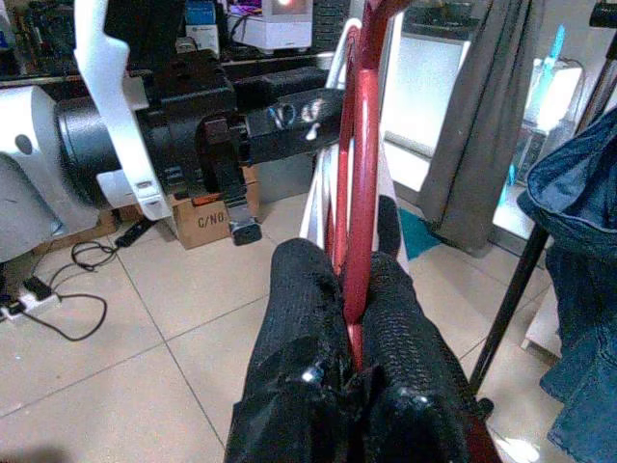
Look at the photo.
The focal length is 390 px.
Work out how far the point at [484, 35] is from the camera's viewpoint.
1.100 meters
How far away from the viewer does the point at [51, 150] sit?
0.142 meters
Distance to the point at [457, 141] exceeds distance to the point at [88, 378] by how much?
0.264 meters
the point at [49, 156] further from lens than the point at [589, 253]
no
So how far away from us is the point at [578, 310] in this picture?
0.520 meters
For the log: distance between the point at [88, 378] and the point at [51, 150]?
1.058 meters
